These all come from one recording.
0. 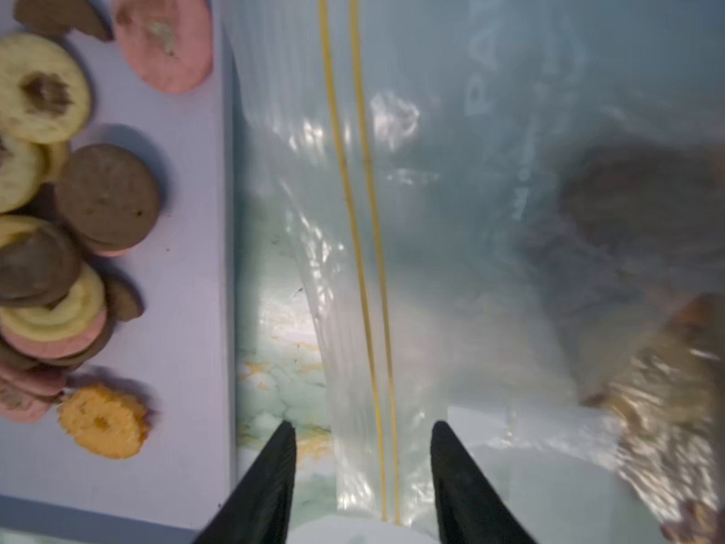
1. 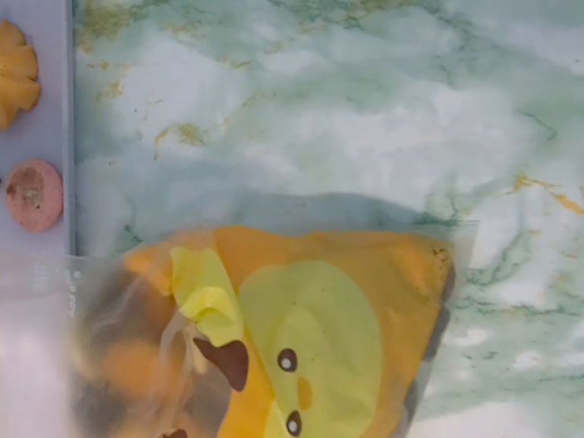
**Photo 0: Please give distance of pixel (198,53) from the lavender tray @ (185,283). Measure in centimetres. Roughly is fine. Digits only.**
8

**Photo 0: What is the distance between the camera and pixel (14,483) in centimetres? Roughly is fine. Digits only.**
17

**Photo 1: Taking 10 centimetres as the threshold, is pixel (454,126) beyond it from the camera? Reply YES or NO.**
YES

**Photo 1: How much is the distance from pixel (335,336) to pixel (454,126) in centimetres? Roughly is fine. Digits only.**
9

